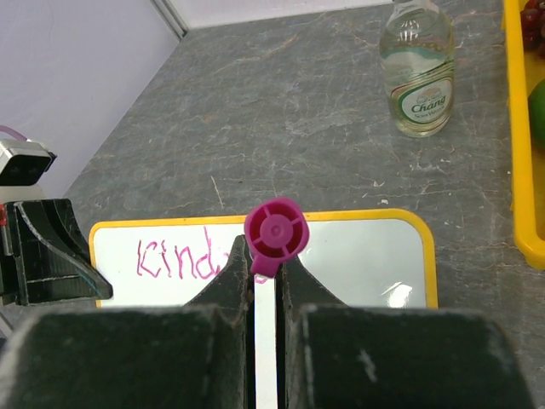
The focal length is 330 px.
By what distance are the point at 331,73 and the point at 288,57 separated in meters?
0.108

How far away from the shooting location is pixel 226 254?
0.247 m

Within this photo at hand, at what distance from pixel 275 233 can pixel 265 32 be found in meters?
0.652

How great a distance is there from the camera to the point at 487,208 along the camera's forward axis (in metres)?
0.309

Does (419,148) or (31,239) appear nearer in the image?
(31,239)

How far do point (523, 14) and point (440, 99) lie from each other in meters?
0.154

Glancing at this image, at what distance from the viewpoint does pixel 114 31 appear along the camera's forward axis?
0.743 metres

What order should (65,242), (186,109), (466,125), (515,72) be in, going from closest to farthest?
(515,72)
(65,242)
(466,125)
(186,109)

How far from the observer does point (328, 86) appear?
19.26 inches

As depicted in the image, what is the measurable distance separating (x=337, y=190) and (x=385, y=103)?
0.138 m

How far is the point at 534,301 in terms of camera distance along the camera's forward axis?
0.259 meters

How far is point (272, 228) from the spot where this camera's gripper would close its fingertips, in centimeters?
5.8

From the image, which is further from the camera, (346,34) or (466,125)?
(346,34)

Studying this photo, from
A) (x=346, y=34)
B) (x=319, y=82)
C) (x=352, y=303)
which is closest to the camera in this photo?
(x=352, y=303)

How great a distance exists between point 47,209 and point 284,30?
506 mm

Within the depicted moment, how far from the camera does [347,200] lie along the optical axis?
377mm

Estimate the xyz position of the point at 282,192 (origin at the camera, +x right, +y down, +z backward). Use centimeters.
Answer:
(1.4, -1.7, -42.5)

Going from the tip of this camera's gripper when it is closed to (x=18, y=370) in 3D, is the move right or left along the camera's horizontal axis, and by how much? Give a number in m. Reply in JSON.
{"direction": "left", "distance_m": 0.021}

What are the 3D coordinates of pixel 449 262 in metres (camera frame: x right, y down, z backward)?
(0.161, 0.052, -0.299)

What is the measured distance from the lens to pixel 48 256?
1.043ft

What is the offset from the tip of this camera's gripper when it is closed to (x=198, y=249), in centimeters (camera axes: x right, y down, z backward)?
(-5.4, 1.6, -10.9)

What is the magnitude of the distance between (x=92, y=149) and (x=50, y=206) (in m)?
0.480

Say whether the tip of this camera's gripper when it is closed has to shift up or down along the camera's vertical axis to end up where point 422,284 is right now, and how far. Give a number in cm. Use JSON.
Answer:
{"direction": "down", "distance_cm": 2.6}

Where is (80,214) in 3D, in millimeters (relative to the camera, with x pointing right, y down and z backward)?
(-346, 16, -600)

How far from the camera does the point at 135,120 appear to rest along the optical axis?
69.0 cm

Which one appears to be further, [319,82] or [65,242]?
[319,82]

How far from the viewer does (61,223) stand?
0.336 meters
